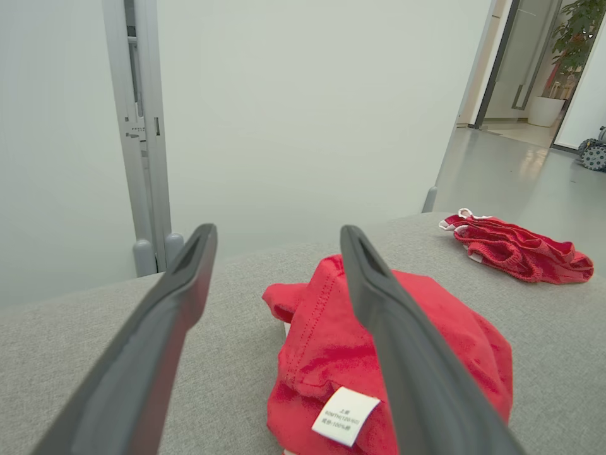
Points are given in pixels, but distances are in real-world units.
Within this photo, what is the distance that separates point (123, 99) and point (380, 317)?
602 millimetres

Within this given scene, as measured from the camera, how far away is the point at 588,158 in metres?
3.135

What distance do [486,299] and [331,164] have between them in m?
0.548

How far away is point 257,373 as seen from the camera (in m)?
0.259

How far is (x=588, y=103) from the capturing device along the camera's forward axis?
3.443m

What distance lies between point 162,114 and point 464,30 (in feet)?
2.932

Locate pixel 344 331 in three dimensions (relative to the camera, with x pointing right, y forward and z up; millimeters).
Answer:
(27, 209, -68)

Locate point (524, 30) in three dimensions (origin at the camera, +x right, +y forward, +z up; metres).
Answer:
(2.714, 3.892, 2.416)

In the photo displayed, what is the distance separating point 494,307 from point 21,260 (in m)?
0.767

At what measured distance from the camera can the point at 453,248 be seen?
20.04 inches

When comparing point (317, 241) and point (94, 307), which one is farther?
point (317, 241)

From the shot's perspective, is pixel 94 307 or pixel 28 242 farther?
pixel 28 242

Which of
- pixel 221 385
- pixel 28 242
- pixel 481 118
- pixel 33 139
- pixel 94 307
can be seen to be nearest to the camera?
pixel 221 385

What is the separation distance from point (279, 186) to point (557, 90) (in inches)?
205.27

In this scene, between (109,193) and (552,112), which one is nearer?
(109,193)

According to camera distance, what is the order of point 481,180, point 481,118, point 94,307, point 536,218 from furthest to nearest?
1. point 481,118
2. point 481,180
3. point 536,218
4. point 94,307

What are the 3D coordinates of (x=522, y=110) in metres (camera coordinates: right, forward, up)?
(3.253, 4.807, 1.733)

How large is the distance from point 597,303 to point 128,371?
0.569 m

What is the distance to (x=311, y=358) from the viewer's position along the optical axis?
0.677 ft

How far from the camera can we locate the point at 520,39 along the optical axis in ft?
13.078

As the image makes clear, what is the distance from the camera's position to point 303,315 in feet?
0.715

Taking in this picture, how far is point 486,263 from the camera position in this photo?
0.471 metres

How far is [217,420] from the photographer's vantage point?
0.721ft
